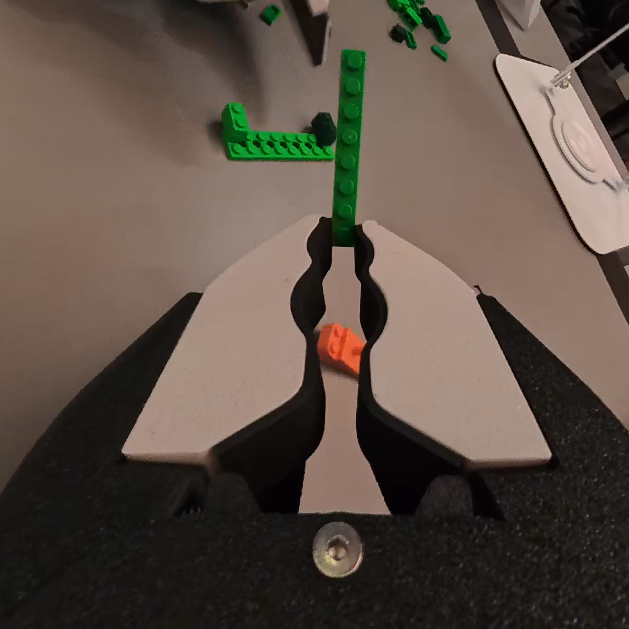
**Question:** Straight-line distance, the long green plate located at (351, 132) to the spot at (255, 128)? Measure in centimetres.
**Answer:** Roughly 10.4 centimetres.

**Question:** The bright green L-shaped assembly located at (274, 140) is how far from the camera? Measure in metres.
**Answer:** Roughly 0.217 metres.

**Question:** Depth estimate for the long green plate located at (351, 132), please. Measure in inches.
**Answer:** Roughly 5.2 inches.

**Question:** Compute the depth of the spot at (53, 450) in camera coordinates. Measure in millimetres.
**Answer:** Roughly 70 millimetres.

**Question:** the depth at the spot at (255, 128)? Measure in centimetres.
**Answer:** Roughly 21.7 centimetres.

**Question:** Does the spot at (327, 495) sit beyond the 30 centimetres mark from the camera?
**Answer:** No.

